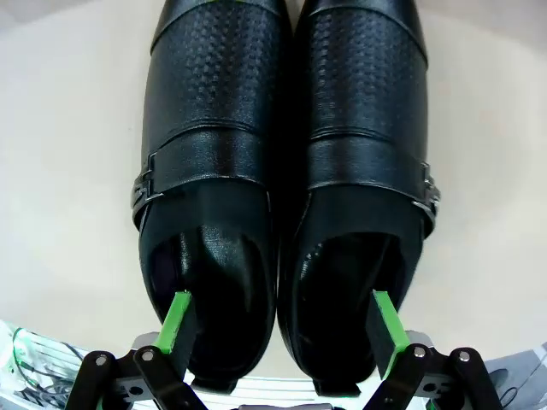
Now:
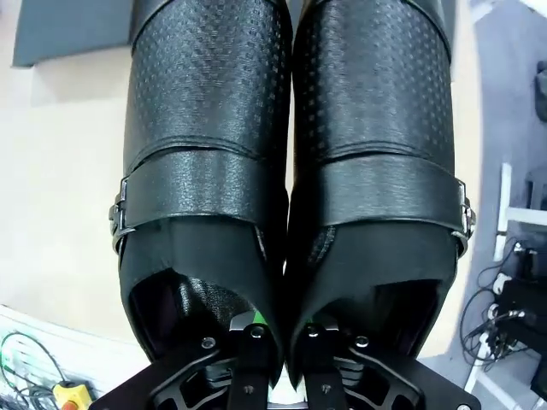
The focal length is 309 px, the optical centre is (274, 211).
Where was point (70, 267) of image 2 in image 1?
[75, 275]
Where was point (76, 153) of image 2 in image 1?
[51, 98]
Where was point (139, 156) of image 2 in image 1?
moved
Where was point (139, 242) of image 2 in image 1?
on the gripper
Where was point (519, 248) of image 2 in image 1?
out of view
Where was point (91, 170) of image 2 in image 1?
[80, 123]
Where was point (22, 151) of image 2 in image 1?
out of view
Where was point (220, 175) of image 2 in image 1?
moved
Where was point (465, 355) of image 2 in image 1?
hidden
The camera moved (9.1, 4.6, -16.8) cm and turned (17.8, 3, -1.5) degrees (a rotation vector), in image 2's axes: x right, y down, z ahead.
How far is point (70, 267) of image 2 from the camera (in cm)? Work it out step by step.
In image 1: (75, 275)
Lens distortion: too large to triangulate
Depth by eye ≈ 38.0 cm
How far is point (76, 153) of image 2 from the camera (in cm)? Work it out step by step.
In image 1: (51, 98)
Lens distortion: too large to triangulate
Depth by eye ≈ 36.5 cm
